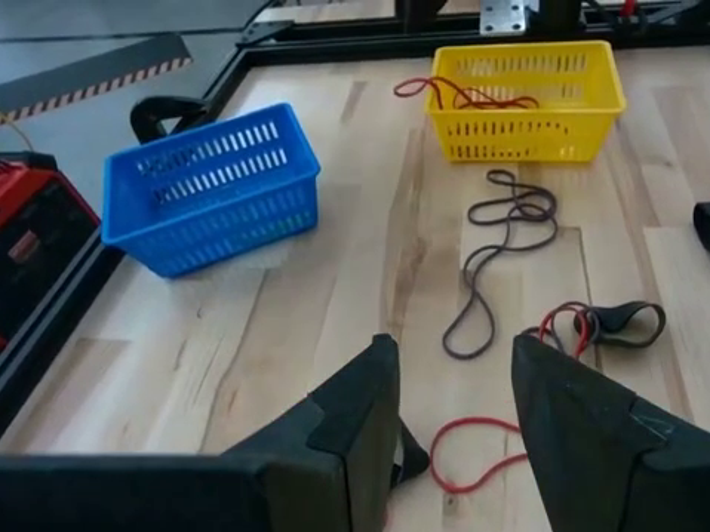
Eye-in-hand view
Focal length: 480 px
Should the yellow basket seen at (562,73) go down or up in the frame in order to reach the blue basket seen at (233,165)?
down
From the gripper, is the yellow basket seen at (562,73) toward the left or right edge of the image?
right
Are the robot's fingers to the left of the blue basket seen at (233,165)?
no
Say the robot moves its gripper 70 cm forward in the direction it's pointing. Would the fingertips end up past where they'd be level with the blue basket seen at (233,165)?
yes
